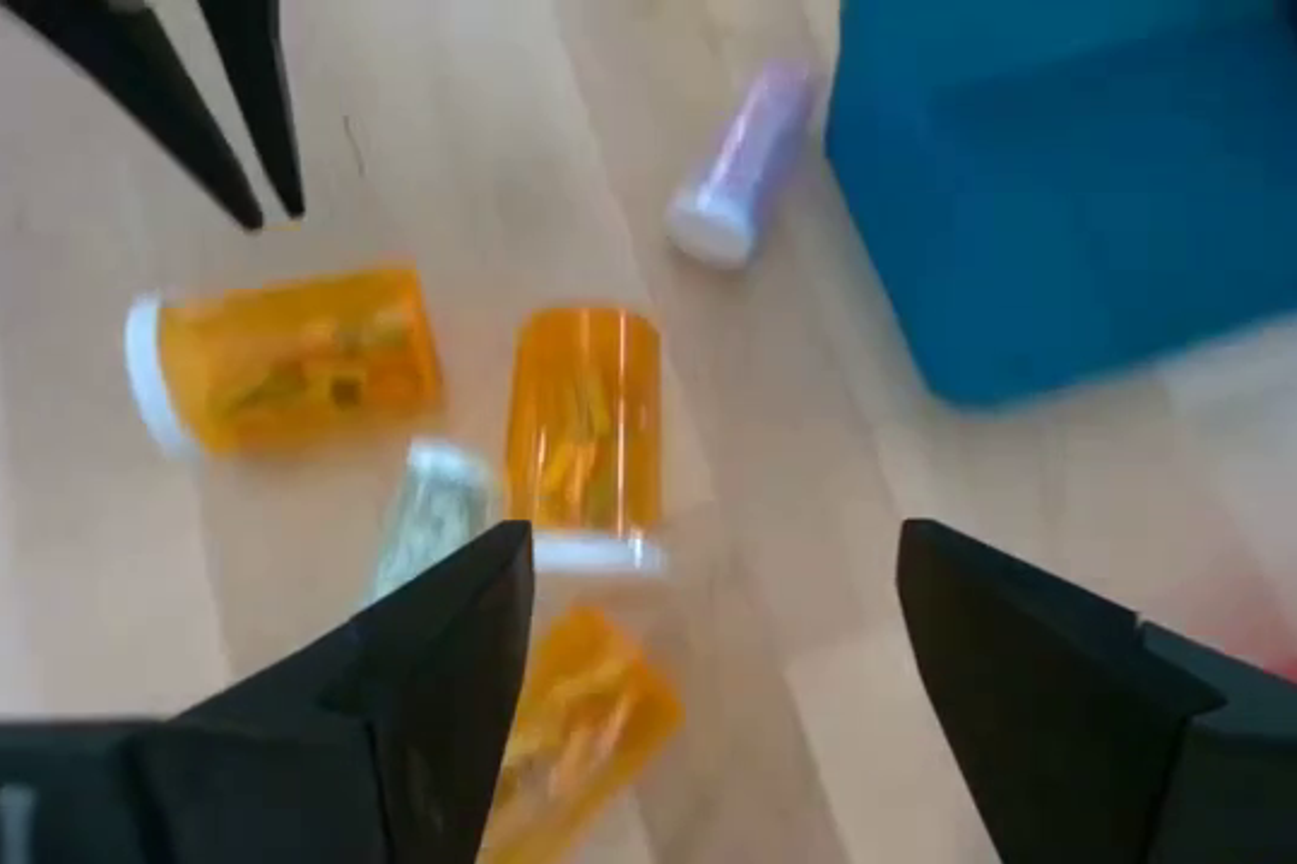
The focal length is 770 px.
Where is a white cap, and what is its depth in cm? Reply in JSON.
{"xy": [713, 232], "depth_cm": 22.8}
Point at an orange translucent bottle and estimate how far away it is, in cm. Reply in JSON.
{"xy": [287, 362], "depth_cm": 19.4}
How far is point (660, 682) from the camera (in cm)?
20.3
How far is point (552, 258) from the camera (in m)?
0.24
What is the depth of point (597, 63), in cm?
25.9
